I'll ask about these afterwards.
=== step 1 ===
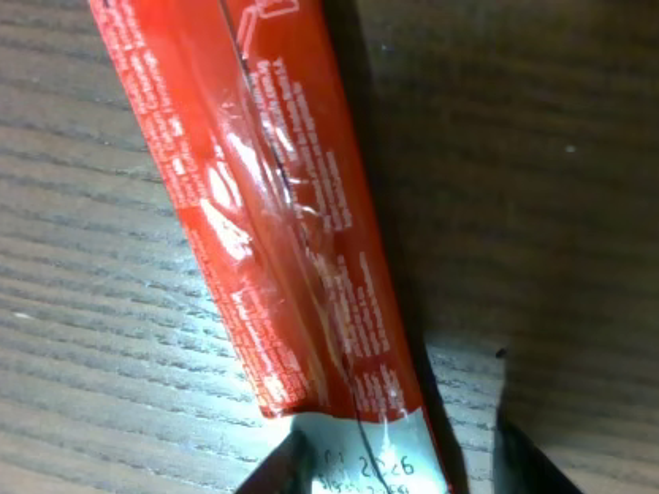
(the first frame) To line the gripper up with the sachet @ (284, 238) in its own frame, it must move 5 cm up.
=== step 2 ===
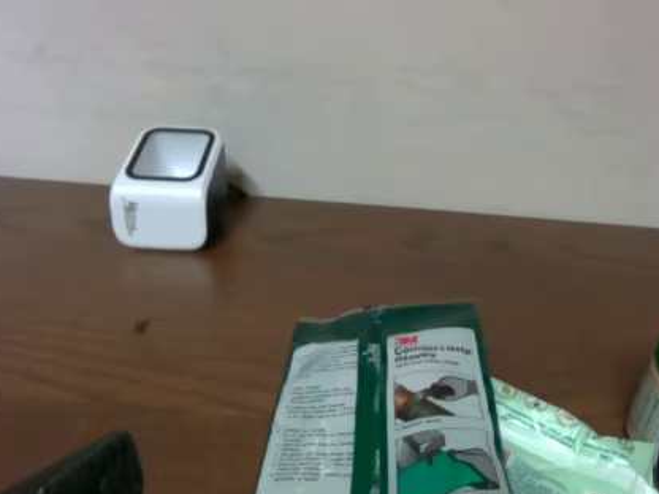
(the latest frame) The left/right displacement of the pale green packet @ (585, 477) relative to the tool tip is 10 cm right.
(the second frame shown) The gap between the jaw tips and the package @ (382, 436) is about 20 cm.
